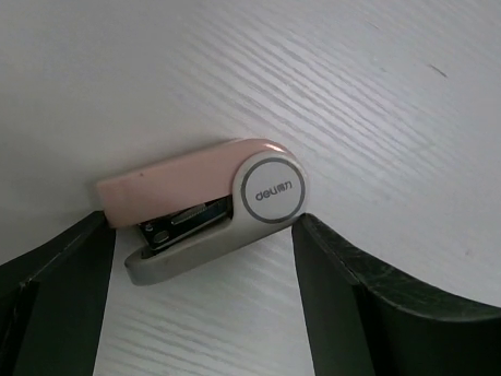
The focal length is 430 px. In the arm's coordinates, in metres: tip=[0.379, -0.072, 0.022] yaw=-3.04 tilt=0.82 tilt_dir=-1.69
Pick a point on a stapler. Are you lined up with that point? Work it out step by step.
Stapler: pixel (199, 206)
Where the gripper would land if it went straight down: (203, 221)
Offset right in the image ≈ -0.001 m
Offset up in the image ≈ 0.005 m
Image right, in the arm's axes = (cos(yaw), sin(yaw)) = (cos(-3.04), sin(-3.04)) = (-0.995, -0.101)
Image up, in the arm's axes = (-sin(yaw), cos(yaw)) = (0.101, -0.995)
Move = offset right × image right + offset up × image up = -0.001 × (-0.995, -0.101) + 0.005 × (0.101, -0.995) = (0.002, -0.005) m
Target = tip + move = (0.379, -0.072) + (0.002, -0.005) = (0.381, -0.077) m
Distance to move = √(0.002² + (-0.005)²) = 0.005 m
Lined up (within 0.02 m)? 0.005 < 0.02, so yes
